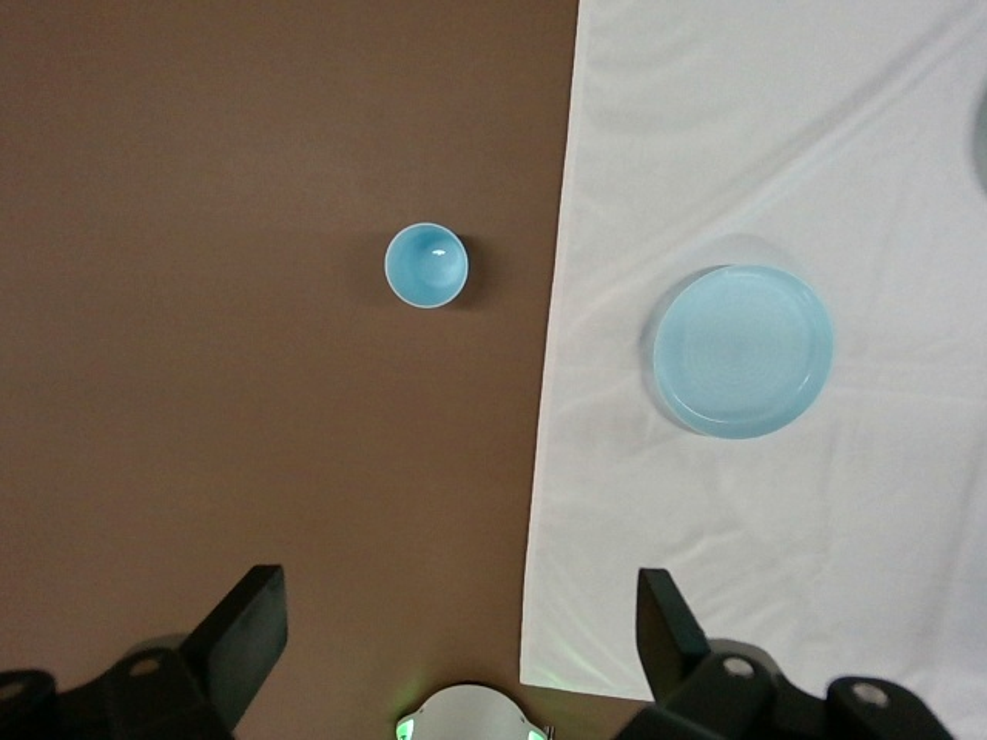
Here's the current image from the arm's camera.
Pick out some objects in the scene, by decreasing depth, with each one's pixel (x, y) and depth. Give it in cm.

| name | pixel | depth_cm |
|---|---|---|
| light blue plate | [744, 350] | 62.1 |
| light blue cup | [426, 265] | 61.6 |
| white cloth | [828, 142] | 57.9 |

